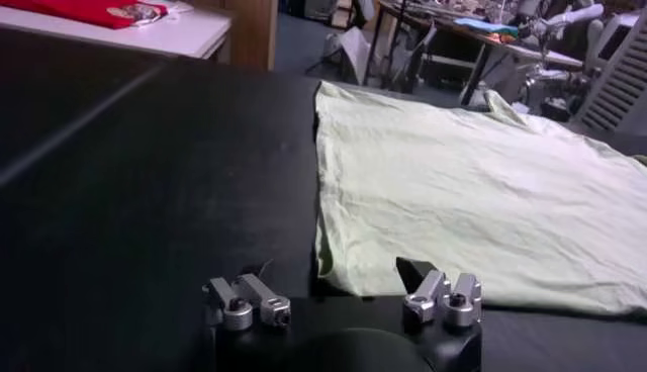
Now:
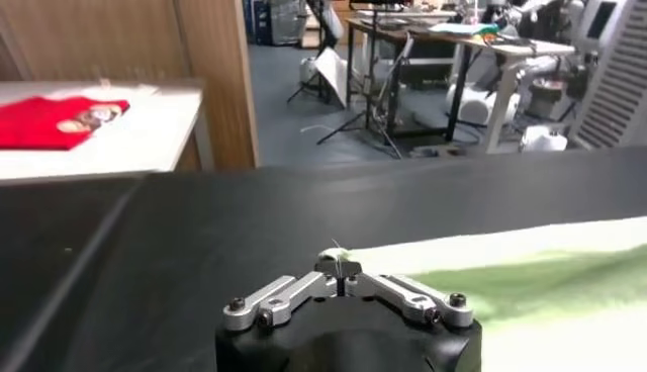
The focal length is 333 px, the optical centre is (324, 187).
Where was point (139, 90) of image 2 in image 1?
[176, 4]
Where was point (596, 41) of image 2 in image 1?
[605, 62]
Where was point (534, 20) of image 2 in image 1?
[559, 38]
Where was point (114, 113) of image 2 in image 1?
[155, 13]
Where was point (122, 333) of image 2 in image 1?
[154, 125]
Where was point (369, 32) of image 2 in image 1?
[397, 17]
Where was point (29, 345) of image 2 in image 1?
[90, 117]
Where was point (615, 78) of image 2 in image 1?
[610, 94]
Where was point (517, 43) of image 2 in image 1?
[530, 48]
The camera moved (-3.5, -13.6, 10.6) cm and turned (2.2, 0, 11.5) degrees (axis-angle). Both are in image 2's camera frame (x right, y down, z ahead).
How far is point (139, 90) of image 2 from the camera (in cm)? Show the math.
Same point in image 1: (176, 4)
Lens distortion: small
Without the rotation = (176, 4) rotated by (-2.2, 0, -11.5) degrees = (147, 52)
Shift in y = 52 − 90 = -38 px
Pixels from centre = 52 − 187 = -135 px
Depth = (focal length × move down − pixels from centre × move ahead) ÷ shift = (333 × (-13.6) − (-135) × 10.6) ÷ (-38) = (-4528.8 − (-1431)) ÷ (-38) = -3097.8 ÷ (-38) = 81.5 cm
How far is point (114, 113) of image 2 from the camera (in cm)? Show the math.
Same point in image 1: (155, 13)
Lens distortion: small
Without the rotation = (155, 13) rotated by (-2.2, 0, -11.5) degrees = (128, 65)
Shift in y = 65 − 113 = -48 px
Pixels from centre = 65 − 187 = -122 px
Depth = (focal length × move down − pixels from centre × move ahead) ÷ shift = (333 × (-13.6) − (-122) × 10.6) ÷ (-48) = (-4528.8 − (-1293.2)) ÷ (-48) = -3235.6 ÷ (-48) = 67.4 cm
